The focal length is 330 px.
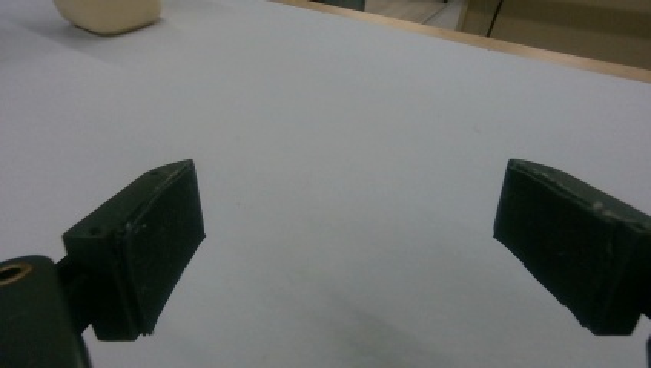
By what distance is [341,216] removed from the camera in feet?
0.573

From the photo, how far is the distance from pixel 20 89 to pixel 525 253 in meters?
0.353

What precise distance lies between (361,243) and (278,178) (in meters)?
0.064

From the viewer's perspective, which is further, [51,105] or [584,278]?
[51,105]

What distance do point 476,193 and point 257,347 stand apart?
0.141 metres

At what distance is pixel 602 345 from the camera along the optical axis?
0.423 ft

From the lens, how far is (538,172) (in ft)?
0.267

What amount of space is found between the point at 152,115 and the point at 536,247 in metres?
0.245

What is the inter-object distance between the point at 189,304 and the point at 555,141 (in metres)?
0.246

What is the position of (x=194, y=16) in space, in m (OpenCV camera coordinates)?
(-0.156, -0.203, 0.398)

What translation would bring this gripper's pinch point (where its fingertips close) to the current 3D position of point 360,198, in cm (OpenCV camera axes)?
(1.1, -0.1, 7.2)

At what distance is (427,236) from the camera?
16.6 cm

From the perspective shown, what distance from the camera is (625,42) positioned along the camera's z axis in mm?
1169

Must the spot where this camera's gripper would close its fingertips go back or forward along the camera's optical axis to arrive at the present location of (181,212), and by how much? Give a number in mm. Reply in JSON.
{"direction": "back", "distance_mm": 32}

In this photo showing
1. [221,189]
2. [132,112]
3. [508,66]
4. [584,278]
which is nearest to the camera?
[584,278]

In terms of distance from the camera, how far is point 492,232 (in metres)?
0.169

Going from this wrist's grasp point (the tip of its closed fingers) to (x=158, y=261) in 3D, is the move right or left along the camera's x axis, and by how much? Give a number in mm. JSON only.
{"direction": "left", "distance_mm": 44}

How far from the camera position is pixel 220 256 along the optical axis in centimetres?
15.5

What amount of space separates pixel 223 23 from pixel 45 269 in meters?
0.386

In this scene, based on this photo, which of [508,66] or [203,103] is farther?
[508,66]

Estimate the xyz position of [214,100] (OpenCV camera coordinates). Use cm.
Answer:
(-8.5, -6.5, 25.7)

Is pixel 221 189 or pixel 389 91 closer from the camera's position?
pixel 221 189

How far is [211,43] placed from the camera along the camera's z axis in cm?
33.7

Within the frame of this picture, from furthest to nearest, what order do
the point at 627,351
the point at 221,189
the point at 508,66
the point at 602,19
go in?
the point at 602,19, the point at 508,66, the point at 221,189, the point at 627,351

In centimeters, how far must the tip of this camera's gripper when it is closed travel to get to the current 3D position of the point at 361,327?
5.3

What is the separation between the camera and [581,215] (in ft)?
0.228

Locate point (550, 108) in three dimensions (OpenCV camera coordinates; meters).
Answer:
(0.179, -0.061, 0.261)
